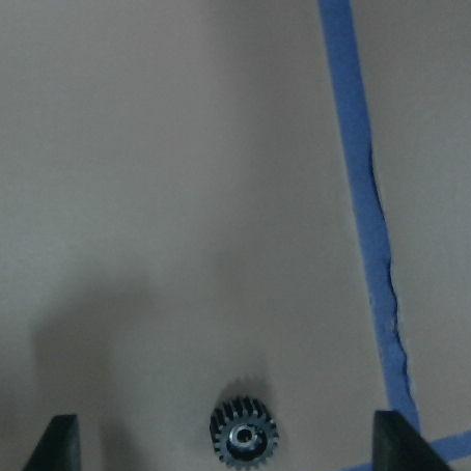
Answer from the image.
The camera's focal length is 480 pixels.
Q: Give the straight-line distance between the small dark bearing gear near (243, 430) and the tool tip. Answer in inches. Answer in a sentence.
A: That's about 0.3in.
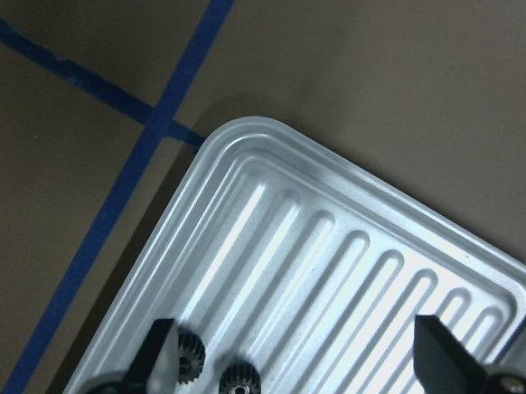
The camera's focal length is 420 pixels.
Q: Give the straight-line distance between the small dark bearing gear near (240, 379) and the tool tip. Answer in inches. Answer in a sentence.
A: That's about 2.7in.
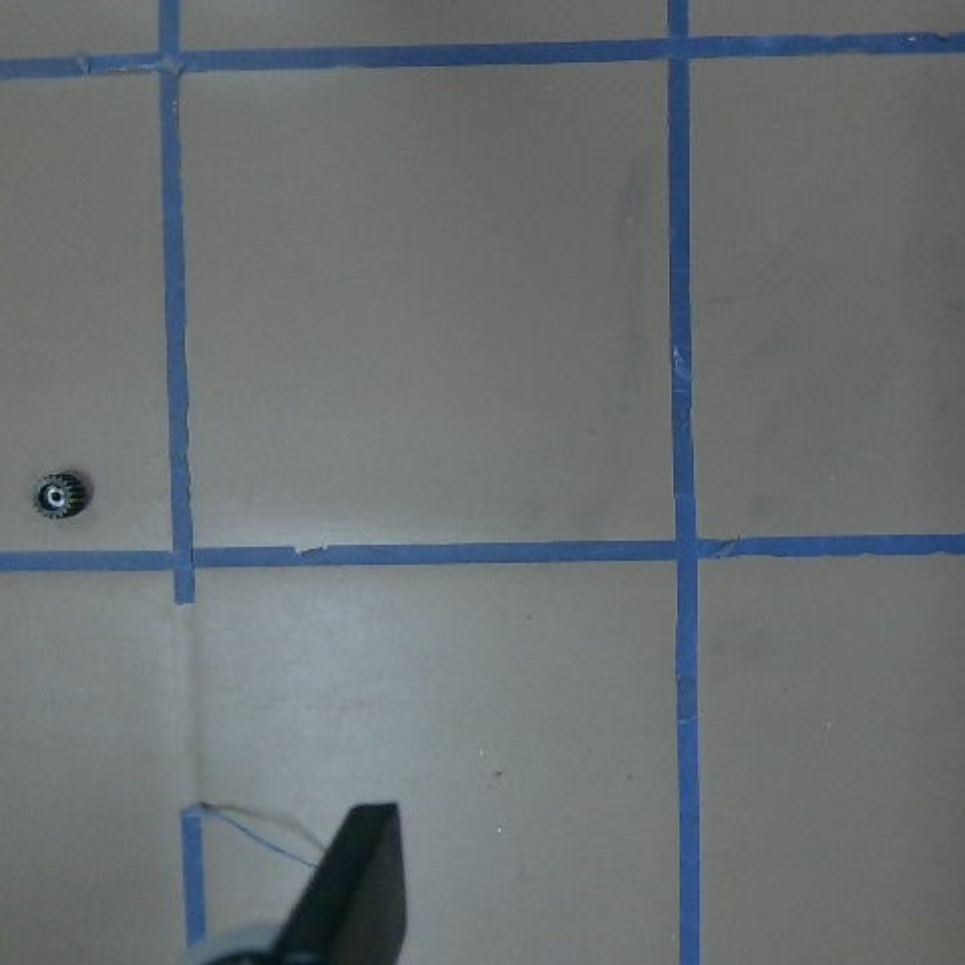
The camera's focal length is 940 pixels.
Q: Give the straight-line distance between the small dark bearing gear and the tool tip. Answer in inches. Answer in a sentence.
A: That's about 15.8in.
